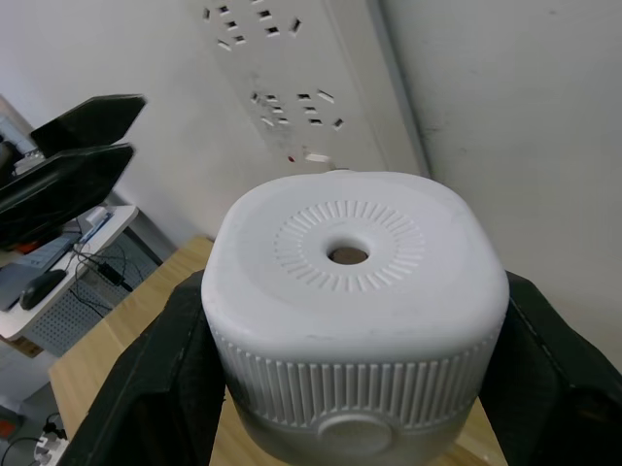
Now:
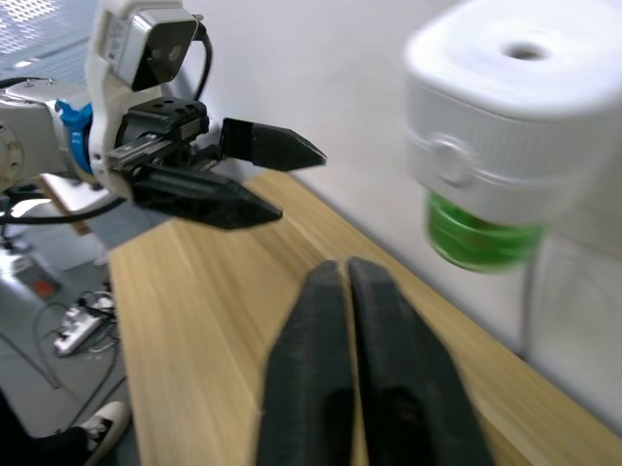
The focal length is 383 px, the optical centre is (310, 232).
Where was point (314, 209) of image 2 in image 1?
hidden
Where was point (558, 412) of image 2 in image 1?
hidden
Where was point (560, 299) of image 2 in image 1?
hidden
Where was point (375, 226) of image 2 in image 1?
hidden
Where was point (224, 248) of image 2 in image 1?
hidden
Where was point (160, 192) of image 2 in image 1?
moved
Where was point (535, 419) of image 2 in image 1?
hidden
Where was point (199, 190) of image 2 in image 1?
moved
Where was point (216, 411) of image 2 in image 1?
out of view
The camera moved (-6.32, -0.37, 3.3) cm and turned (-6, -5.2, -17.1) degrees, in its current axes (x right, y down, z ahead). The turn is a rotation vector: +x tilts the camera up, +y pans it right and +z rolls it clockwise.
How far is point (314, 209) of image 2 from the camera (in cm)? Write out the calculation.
Match in image 1: hidden, so can't triangulate
Depth ≈ 53.8 cm
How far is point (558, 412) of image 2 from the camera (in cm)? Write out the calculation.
Match in image 1: hidden, so can't triangulate
Depth ≈ 29.8 cm
